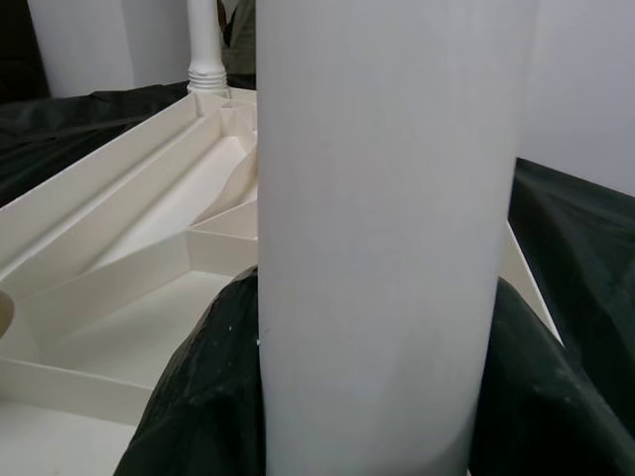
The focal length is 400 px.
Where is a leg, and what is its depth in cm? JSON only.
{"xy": [388, 197], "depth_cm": 5.3}
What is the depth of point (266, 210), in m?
0.061
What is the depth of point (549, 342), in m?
0.058
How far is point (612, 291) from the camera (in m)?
0.352
